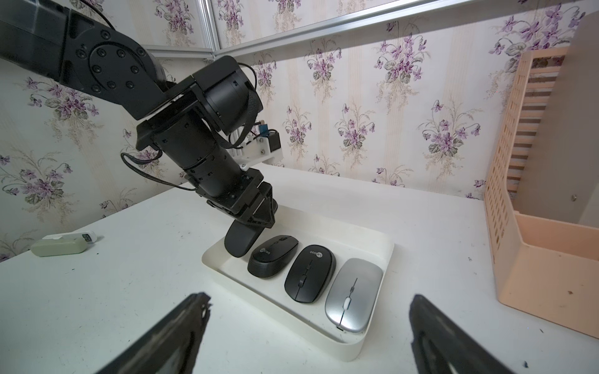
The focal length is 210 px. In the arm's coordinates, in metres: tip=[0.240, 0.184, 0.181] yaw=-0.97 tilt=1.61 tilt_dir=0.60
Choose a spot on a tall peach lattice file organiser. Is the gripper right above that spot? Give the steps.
Tall peach lattice file organiser: at (543, 252)
Going straight down, the gripper lands: below the image
Error right in the image ~ 0.244 m
Error up in the image ~ 0.110 m
Image right, in the arm's axes = (cos(yaw), sin(yaw)) = (cos(-0.97), sin(-0.97)) = (0.565, -0.825)
Image up, in the arm's axes = (-sin(yaw), cos(yaw)) = (0.825, 0.565)
Move = error right * image right + error up * image up = 0.244 * (0.565, -0.825) + 0.110 * (0.825, 0.565) = (0.229, -0.139) m
New position = tip + move = (0.240, 0.184) + (0.229, -0.139) = (0.469, 0.045) m
Distance to move = sqrt(0.229**2 + (-0.139)**2) = 0.268 m
Lined up (within 0.02 m)? 0.268 >= 0.02, so no
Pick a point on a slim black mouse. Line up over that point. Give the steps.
Slim black mouse: at (313, 268)
Going straight down, the gripper lands: below the image
Error right in the image ~ 0.000 m
Error up in the image ~ 0.176 m
Image right, in the arm's axes = (cos(yaw), sin(yaw)) = (cos(-0.97), sin(-0.97)) = (0.565, -0.825)
Image up, in the arm's axes = (-sin(yaw), cos(yaw)) = (0.825, 0.565)
Move = error right * image right + error up * image up = 0.000 * (0.565, -0.825) + 0.176 * (0.825, 0.565) = (0.145, 0.099) m
New position = tip + move = (0.240, 0.184) + (0.145, 0.099) = (0.385, 0.283) m
Distance to move = sqrt(0.145**2 + 0.099**2) = 0.176 m
Lined up to begin with (within 0.02 m)? 0.176 >= 0.02, so no
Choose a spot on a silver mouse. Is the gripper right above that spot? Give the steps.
Silver mouse: at (354, 289)
Going straight down, the gripper lands: below the image
Error right in the image ~ 0.054 m
Error up in the image ~ 0.140 m
Image right, in the arm's axes = (cos(yaw), sin(yaw)) = (cos(-0.97), sin(-0.97)) = (0.565, -0.825)
Image up, in the arm's axes = (-sin(yaw), cos(yaw)) = (0.825, 0.565)
Move = error right * image right + error up * image up = 0.054 * (0.565, -0.825) + 0.140 * (0.825, 0.565) = (0.146, 0.035) m
New position = tip + move = (0.240, 0.184) + (0.146, 0.035) = (0.386, 0.219) m
Distance to move = sqrt(0.146**2 + 0.035**2) = 0.150 m
Lined up (within 0.02 m)? 0.150 >= 0.02, so no
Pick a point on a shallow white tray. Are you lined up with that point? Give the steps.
Shallow white tray: at (350, 240)
Going straight down, the gripper lands: below the image
Error right in the image ~ 0.071 m
Error up in the image ~ 0.246 m
Image right, in the arm's axes = (cos(yaw), sin(yaw)) = (cos(-0.97), sin(-0.97)) = (0.565, -0.825)
Image up, in the arm's axes = (-sin(yaw), cos(yaw)) = (0.825, 0.565)
Move = error right * image right + error up * image up = 0.071 * (0.565, -0.825) + 0.246 * (0.825, 0.565) = (0.243, 0.080) m
New position = tip + move = (0.240, 0.184) + (0.243, 0.080) = (0.483, 0.264) m
Distance to move = sqrt(0.243**2 + 0.080**2) = 0.256 m
Lined up (within 0.02 m)? 0.256 >= 0.02, so no
